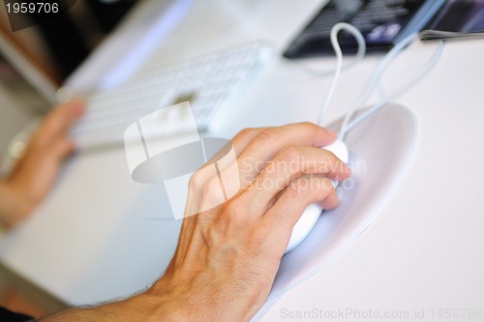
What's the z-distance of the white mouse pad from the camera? The white mouse pad is at a depth of 0.612 m.
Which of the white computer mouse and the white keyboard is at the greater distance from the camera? Seen from the camera, of the white computer mouse and the white keyboard the further one is the white keyboard.
